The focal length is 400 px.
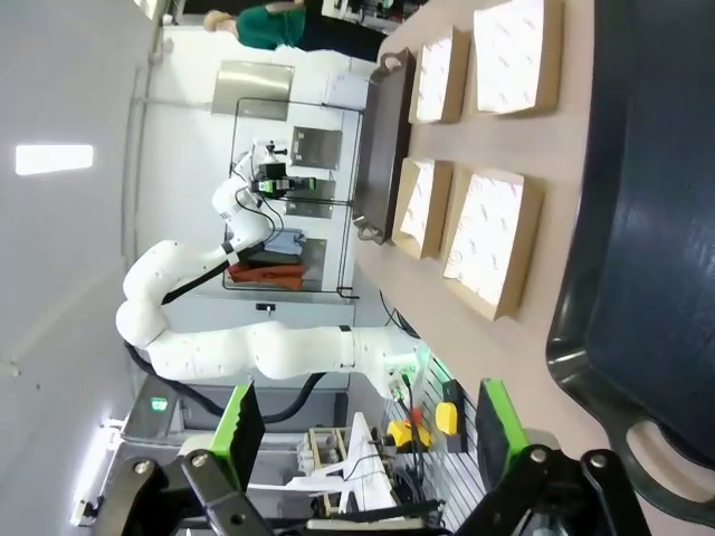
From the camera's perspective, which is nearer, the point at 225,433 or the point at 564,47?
the point at 225,433

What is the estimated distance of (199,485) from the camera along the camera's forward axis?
0.079 meters

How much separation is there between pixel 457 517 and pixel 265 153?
91.3 centimetres

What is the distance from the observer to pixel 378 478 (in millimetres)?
993

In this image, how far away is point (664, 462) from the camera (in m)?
0.191

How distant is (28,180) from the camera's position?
72.85 inches

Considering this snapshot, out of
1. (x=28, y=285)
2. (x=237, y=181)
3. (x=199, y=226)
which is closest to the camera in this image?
(x=237, y=181)

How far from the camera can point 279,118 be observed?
3987mm

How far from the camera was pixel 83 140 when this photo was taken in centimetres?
251.9

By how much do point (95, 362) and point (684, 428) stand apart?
399.2cm

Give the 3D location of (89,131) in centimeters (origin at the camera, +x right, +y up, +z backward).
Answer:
(-218.0, 119.4, -261.4)

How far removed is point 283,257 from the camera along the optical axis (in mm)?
4186

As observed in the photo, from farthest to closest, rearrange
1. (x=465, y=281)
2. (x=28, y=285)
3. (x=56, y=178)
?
(x=56, y=178), (x=28, y=285), (x=465, y=281)

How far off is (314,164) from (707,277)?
417.6 centimetres

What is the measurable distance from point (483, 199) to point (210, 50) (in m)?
4.431

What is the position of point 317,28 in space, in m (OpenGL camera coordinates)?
(-0.285, 1.731, -2.421)

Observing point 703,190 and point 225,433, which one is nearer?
point 225,433

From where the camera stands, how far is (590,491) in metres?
0.076

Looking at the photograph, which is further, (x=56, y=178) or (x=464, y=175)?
(x=56, y=178)

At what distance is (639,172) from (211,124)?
435.3 cm

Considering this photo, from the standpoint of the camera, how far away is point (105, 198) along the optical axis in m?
3.172

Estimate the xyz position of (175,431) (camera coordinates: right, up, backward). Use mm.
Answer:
(-2073, -1734, -4036)

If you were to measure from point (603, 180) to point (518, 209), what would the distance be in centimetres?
10.7
